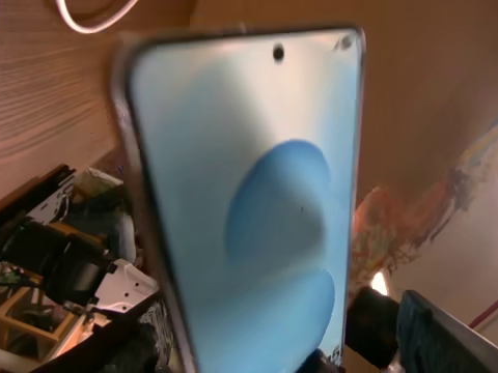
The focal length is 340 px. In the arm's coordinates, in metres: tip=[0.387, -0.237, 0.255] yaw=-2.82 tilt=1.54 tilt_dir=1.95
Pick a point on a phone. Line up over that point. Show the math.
Phone: pixel (238, 103)
Going straight down, the gripper lands at: (234, 283)
Offset right in the picture ≈ 0.042 m
Offset up in the picture ≈ -0.009 m, ignoring height (the point only appears above the landing spot because of the viewpoint)
Picture right, in the arm's axes = (cos(yaw), sin(yaw)) = (cos(-2.82), sin(-2.82)) = (-0.949, -0.316)
Picture up, in the arm's axes = (-sin(yaw), cos(yaw)) = (0.316, -0.949)
Move = offset right * picture right + offset up * picture up = 0.042 * (-0.949, -0.316) + (-0.009) * (0.316, -0.949) = (-0.043, -0.005) m
Target = tip + move = (0.387, -0.237) + (-0.043, -0.005) = (0.344, -0.242) m
Length of the move = sqrt((-0.043)^2 + (-0.005)^2) = 0.043 m
Already lined up (within 0.02 m)? 0.043 >= 0.02, so no
